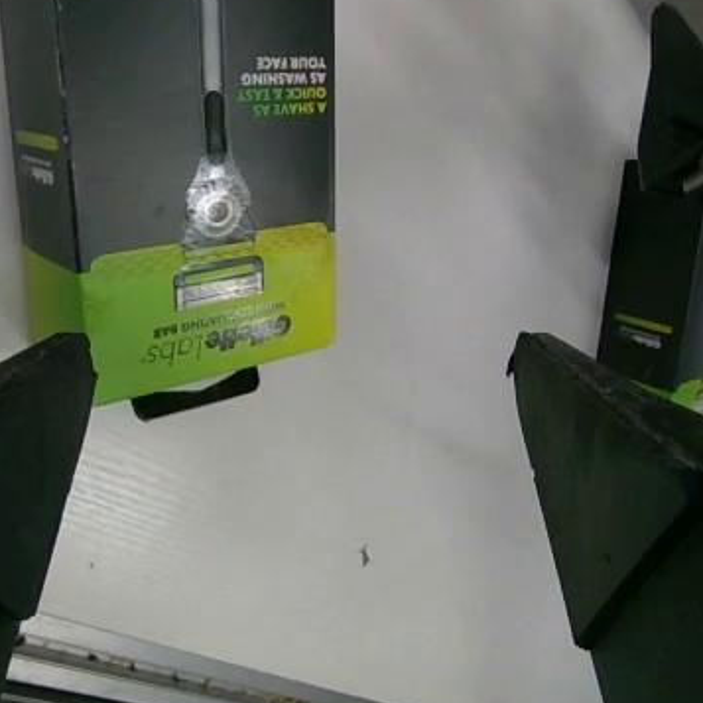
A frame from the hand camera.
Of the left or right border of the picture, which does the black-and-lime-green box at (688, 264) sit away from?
Left
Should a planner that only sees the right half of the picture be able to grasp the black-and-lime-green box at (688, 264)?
Yes
